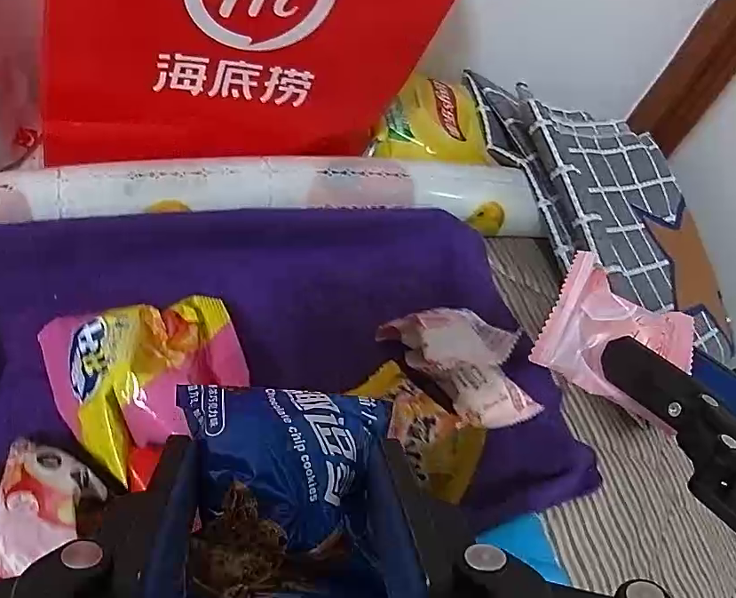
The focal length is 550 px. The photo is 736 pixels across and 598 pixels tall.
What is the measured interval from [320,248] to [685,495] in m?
0.354

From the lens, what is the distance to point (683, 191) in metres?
0.641

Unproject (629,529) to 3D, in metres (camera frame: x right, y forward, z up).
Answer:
(0.189, 0.328, -0.156)

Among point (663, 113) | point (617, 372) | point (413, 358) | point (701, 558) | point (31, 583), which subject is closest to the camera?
point (31, 583)

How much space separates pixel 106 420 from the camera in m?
0.187

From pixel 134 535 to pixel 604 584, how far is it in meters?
0.327

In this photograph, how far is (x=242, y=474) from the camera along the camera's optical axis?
10.3 cm

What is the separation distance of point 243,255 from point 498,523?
20.5 centimetres

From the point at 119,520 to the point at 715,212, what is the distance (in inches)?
28.97

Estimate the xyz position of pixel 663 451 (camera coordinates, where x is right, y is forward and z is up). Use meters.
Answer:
(0.249, 0.393, -0.121)

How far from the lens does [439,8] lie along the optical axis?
29.5cm

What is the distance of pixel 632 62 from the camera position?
57.2cm

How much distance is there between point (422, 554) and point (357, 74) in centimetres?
30.6

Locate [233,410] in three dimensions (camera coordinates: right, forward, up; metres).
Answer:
(-0.028, 0.111, -0.024)

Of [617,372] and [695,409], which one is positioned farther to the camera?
[617,372]

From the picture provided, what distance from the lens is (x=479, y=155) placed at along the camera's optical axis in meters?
0.476

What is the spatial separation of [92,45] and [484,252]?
29.0 cm

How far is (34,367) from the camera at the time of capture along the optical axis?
23.0cm

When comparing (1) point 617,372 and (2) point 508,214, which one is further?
(2) point 508,214

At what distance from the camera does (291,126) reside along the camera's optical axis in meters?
0.342

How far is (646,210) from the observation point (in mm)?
525

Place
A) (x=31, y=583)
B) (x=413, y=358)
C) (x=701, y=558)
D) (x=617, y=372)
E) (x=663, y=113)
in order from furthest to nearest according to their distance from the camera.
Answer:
(x=663, y=113) > (x=701, y=558) > (x=413, y=358) > (x=617, y=372) > (x=31, y=583)

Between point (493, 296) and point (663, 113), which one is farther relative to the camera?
point (663, 113)
